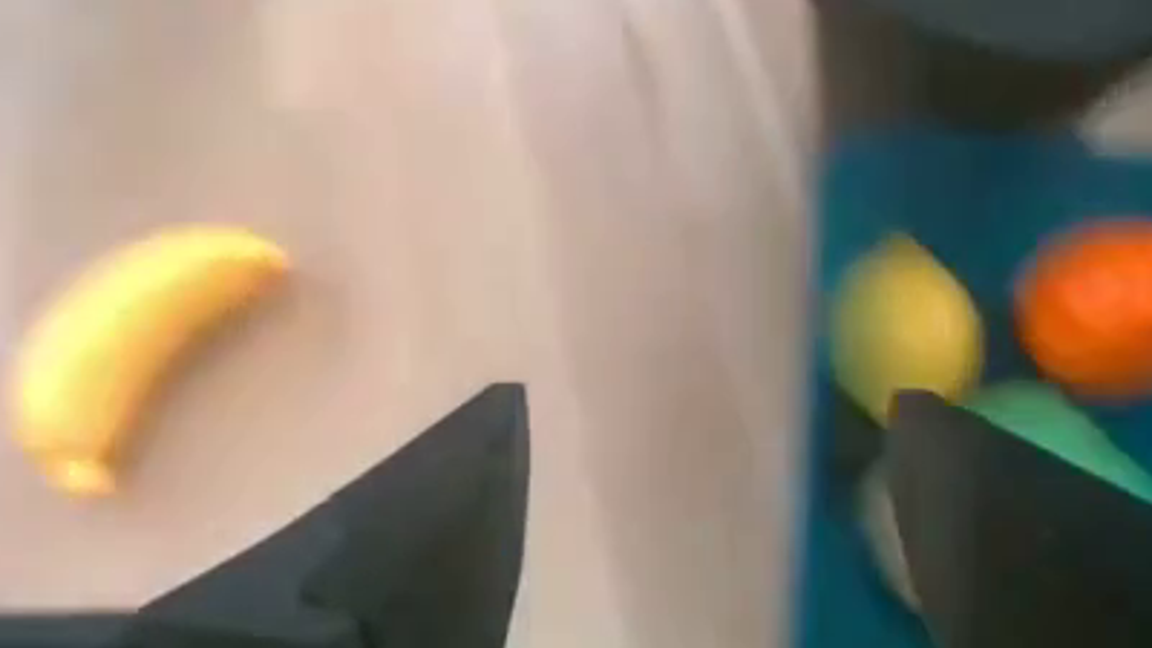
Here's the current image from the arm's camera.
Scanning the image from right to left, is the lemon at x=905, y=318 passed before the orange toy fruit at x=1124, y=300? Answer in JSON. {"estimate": "no"}
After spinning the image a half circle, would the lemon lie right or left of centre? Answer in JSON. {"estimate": "left"}
